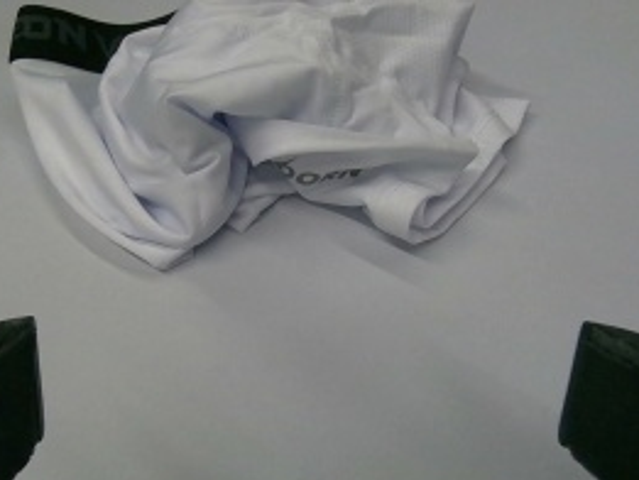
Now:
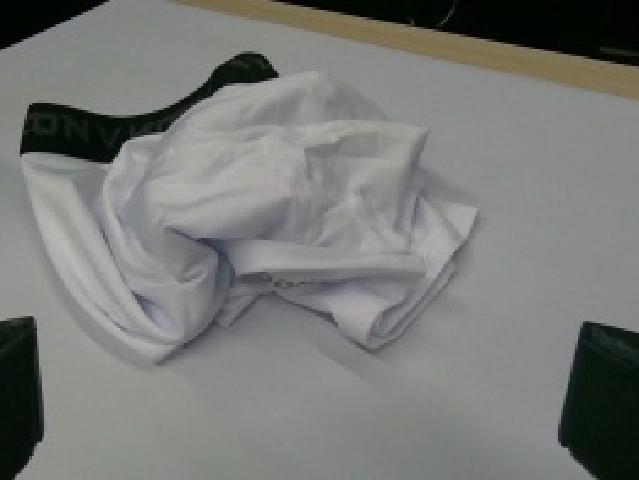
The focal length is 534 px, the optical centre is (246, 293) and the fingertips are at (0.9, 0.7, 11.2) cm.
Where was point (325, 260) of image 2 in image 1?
[357, 140]
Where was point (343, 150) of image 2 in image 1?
[376, 25]
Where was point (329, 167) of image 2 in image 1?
[359, 44]
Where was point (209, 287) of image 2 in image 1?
[221, 179]
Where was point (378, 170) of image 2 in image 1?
[415, 49]
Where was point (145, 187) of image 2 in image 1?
[147, 68]
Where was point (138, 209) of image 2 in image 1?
[138, 93]
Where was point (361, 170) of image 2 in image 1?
[395, 49]
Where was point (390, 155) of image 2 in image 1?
[429, 32]
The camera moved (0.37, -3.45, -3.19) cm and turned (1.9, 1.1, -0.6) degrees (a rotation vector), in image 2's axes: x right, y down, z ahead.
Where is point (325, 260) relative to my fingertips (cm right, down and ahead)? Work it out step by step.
Match in image 1: (357, 140)
Lens distortion: small
Corrected for the turn = (357, 140) rotated by (-1.9, -1.1, 0.6) degrees = (347, 161)
Shift in y = 161 - 260 = -99 px
Pixels from centre = 161 - 293 = -132 px
Depth = (focal length * move down - pixels from centre * move ahead) / shift = (534 * (-3.45) - (-132) * (-3.19)) / (-99) = (-1842.3 - 421.08) / (-99) = -2263.38 / (-99) = 22.9 cm
Right of the camera = (x - centre x) * depth / focal length = (325 - 246) * 22.9 / 534 = 3.4 cm
Down from the camera = (y - centre y) * depth / focal length = (260 - 293) * 22.9 / 534 = -1.4 cm
From the fingertips = (right, down, depth) - fingertips = (3.4, -1.4, 22.9) - (0.9, 0.7, 11.2) = (2.5, -2.1, 11.7) cm
Would the fingertips close on that exact spot? no
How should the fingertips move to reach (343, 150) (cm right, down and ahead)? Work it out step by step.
Match in image 1: (376, 25)
Lens distortion: small
Corrected for the turn = (376, 25) rotated by (-1.9, -1.1, 0.6) degrees = (366, 49)
Shift in y = 49 - 150 = -101 px
Pixels from centre = 49 - 293 = -244 px
Depth = (focal length * move down - pixels from centre * move ahead) / shift = (534 * (-3.45) - (-244) * (-3.19)) / (-101) = (-1842.3 - 778.36) / (-101) = -2620.66 / (-101) = 25.9 cm
Right of the camera = (x - centre x) * depth / focal length = (343 - 246) * 25.9 / 534 = 4.7 cm
Down from the camera = (y - centre y) * depth / focal length = (150 - 293) * 25.9 / 534 = -6.9 cm
From the fingertips = (right, down, depth) - fingertips = (4.7, -6.9, 25.9) - (0.9, 0.7, 11.2) = (3.8, -7.6, 14.7) cm
Would the fingertips close on that exact spot? no
